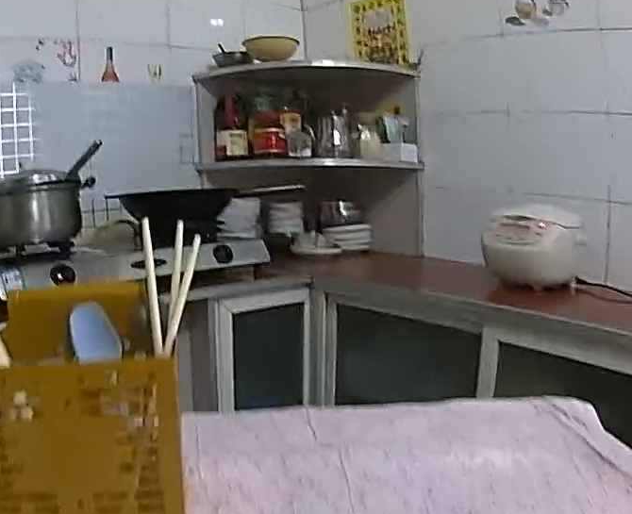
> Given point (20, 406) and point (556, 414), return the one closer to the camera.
point (20, 406)
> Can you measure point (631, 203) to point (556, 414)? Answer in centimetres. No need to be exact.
114
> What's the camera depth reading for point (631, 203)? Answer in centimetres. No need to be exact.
148
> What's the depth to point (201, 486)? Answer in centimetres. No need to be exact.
43
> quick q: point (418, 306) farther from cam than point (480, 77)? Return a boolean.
false
